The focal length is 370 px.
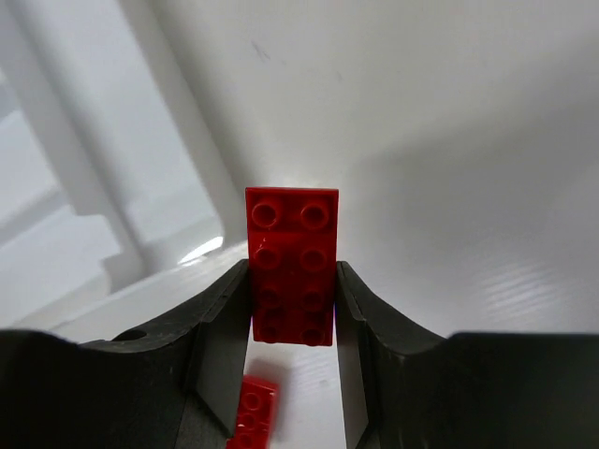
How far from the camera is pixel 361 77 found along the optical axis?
0.729 feet

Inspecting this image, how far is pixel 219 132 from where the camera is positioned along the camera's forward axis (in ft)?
0.806

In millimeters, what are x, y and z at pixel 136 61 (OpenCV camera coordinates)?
(-118, -110, 249)

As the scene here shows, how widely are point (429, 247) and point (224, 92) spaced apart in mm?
166

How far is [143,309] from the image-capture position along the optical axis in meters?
0.280

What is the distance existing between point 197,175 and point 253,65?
0.268 ft

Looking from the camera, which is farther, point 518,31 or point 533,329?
point 533,329

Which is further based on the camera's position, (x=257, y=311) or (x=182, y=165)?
(x=182, y=165)

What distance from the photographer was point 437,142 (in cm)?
21.8

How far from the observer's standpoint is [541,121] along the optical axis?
0.206 meters

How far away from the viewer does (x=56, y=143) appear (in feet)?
0.806

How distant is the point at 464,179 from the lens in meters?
0.218

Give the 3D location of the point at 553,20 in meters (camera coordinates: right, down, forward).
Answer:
(0.134, -0.110, 0.197)

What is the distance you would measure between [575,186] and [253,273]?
7.51 inches

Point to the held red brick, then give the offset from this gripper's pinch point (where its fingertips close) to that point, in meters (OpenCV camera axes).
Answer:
[292, 253], offset (0.000, -0.008, -0.017)

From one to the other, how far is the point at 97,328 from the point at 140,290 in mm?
55

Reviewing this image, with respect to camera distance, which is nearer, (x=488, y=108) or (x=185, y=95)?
(x=488, y=108)

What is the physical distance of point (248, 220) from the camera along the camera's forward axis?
0.131m
